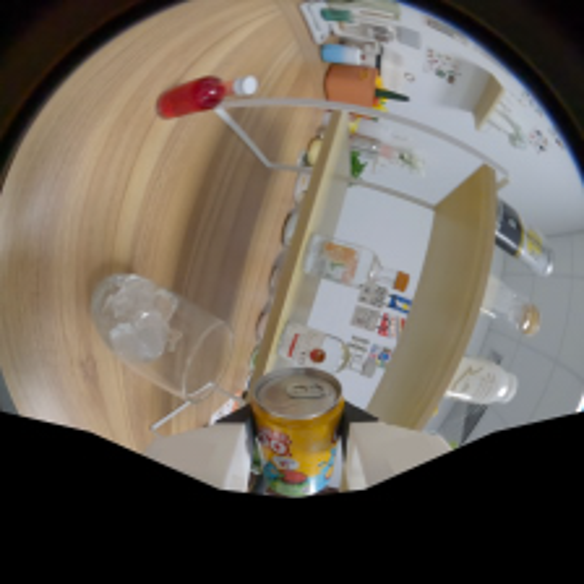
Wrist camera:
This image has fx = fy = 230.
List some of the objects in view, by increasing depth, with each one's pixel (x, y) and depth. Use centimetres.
1. glass with ice: [181, 348], 11.9 cm
2. clear glass bottle: [348, 264], 18.6 cm
3. clear glass bottle: [301, 345], 20.7 cm
4. clear glass bottle: [368, 147], 53.9 cm
5. green plant: [410, 160], 107.5 cm
6. green plant: [358, 165], 119.7 cm

